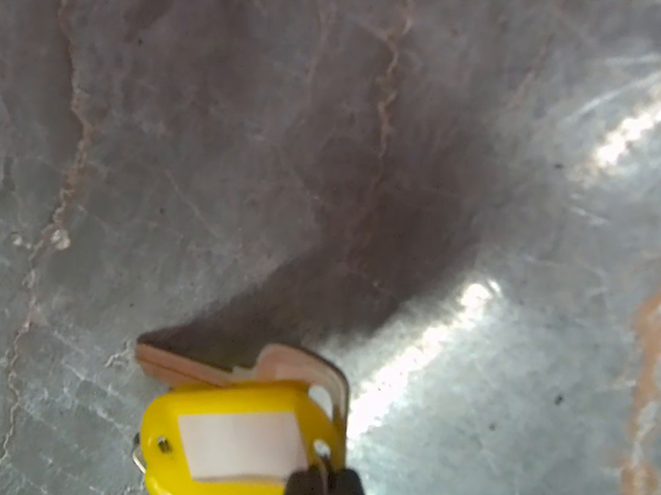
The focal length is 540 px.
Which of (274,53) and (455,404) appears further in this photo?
(455,404)

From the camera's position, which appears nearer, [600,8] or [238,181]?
[600,8]

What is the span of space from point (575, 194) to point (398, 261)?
33 mm

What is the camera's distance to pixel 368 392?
11.9 cm

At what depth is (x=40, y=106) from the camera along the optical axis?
10.2 cm

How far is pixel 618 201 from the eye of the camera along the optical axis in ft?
0.31

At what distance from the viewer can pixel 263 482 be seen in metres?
0.10

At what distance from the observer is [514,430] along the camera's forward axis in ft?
0.39

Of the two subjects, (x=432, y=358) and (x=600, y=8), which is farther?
(x=432, y=358)

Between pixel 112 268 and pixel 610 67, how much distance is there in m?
0.10

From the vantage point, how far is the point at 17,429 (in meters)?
0.14

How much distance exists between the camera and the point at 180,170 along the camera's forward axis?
4.07 inches

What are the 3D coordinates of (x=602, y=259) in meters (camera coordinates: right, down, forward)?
(0.049, 0.002, 0.098)

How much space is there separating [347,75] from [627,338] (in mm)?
70

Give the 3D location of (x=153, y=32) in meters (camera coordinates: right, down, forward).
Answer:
(-0.032, -0.036, 0.092)

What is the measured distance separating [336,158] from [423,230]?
0.02 metres

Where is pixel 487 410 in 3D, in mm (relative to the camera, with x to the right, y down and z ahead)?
(33, 31, 117)

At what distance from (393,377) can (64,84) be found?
86mm

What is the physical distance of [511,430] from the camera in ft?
0.39

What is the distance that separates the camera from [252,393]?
3.99 inches
